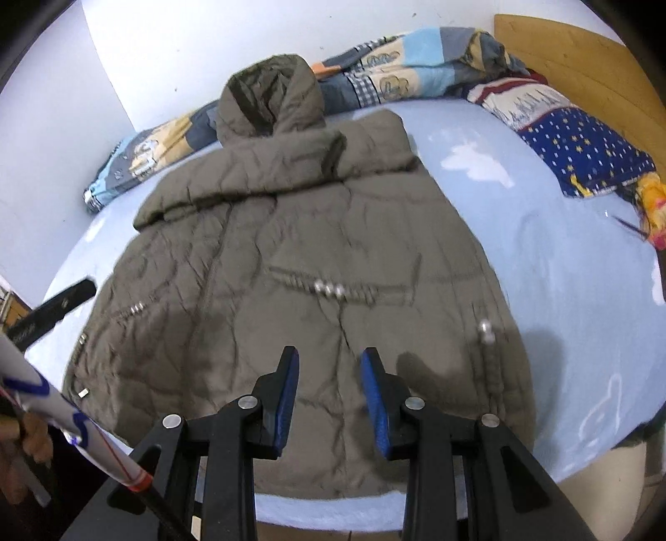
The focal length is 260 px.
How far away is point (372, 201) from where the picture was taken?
0.863 ft

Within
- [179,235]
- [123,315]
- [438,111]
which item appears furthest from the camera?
[438,111]

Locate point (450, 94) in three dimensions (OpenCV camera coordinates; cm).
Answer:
(38.3, -60.5, 55.8)

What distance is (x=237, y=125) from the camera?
46.3cm

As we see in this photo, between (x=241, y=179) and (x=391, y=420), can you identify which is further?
(x=241, y=179)

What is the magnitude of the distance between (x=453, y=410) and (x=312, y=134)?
36.4 cm

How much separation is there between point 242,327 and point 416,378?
145mm

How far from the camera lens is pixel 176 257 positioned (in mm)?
286

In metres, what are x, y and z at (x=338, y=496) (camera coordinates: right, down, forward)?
(0.007, 0.155, 0.136)

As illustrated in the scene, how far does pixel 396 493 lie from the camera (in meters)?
0.136

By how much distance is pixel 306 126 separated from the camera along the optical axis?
17.91 inches

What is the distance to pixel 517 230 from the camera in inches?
9.45

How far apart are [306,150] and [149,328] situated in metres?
0.294

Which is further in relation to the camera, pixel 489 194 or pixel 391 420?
pixel 489 194

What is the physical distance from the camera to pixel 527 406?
0.395 feet

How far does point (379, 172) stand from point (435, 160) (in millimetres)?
130

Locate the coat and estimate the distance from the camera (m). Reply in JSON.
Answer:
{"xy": [291, 266], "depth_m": 0.233}

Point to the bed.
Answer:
(562, 291)

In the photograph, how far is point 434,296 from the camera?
0.184 meters
